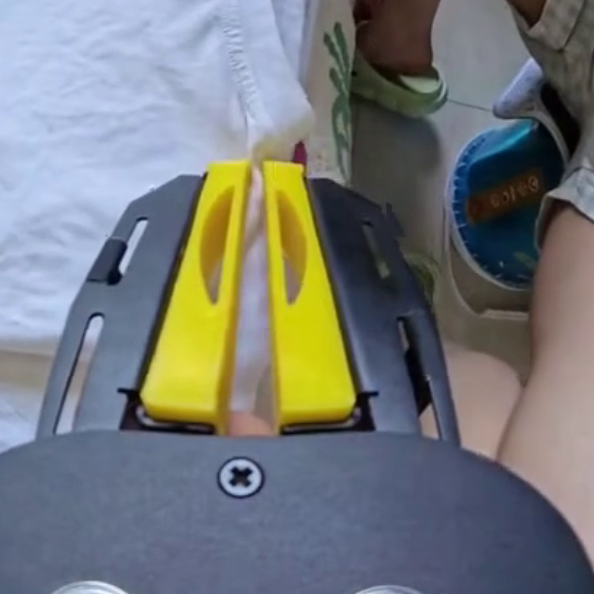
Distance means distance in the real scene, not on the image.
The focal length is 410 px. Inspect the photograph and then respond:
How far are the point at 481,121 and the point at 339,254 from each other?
37.13 inches

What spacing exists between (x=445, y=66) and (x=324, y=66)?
2.465ft

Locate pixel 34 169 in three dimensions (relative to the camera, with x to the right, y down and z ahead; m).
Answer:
(-0.139, -0.059, 0.179)

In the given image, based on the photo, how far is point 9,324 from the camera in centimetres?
18.3

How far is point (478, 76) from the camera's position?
2.773 ft

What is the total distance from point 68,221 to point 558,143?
0.543 m

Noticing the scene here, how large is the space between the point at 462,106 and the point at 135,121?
87.6cm

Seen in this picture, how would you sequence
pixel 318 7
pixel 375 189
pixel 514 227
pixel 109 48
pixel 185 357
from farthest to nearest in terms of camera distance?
pixel 375 189 → pixel 514 227 → pixel 318 7 → pixel 109 48 → pixel 185 357

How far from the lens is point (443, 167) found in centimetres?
83.1

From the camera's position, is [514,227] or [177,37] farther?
[514,227]

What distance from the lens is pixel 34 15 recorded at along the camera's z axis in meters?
0.173

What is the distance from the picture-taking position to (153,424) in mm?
70

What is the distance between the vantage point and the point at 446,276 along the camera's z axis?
2.645 feet

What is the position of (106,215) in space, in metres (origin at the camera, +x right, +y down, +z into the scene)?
(-0.094, -0.036, 0.185)

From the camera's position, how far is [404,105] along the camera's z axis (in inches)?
28.55

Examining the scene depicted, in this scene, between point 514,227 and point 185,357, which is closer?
point 185,357

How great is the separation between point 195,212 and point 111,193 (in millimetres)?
114

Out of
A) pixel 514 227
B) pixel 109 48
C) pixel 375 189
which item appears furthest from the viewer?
pixel 375 189

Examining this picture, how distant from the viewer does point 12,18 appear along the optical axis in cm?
17.1

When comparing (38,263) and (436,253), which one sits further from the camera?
(436,253)

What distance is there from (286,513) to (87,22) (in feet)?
0.830

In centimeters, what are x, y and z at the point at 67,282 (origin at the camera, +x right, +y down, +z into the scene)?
(-11.2, -0.1, 18.4)

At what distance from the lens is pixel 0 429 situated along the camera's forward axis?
189 millimetres
